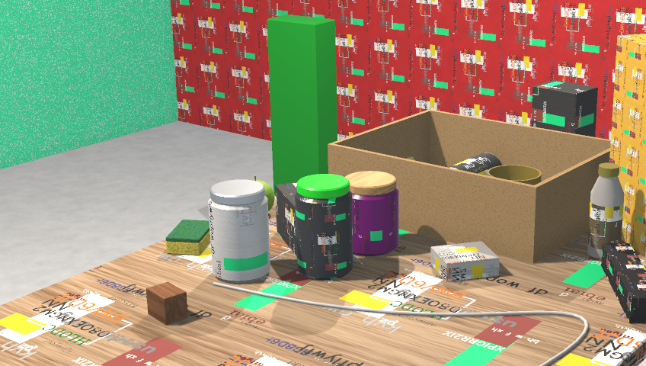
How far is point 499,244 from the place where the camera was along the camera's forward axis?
1.629 metres

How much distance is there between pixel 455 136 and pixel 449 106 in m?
2.459

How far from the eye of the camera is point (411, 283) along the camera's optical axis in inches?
60.57

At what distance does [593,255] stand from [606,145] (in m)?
0.257

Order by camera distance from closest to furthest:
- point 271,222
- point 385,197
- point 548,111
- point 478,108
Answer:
1. point 385,197
2. point 271,222
3. point 548,111
4. point 478,108

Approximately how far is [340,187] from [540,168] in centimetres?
51.7

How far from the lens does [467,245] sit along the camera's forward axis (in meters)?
1.597

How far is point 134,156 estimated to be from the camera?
4967 millimetres

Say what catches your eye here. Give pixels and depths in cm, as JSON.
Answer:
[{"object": "bottle", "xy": [606, 210], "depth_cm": 158.5}]

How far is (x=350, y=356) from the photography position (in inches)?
52.17

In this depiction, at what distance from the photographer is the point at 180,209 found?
4.238 meters

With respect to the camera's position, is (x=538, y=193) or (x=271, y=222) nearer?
(x=538, y=193)

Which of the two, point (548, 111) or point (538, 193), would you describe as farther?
point (548, 111)

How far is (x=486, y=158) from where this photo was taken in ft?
6.205

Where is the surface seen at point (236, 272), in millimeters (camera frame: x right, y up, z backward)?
(-125, -130, -1542)

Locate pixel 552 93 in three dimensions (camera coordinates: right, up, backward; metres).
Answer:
(0.410, 0.160, -1.903)

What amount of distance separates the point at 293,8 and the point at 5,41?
1.291 meters

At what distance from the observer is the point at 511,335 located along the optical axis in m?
1.372
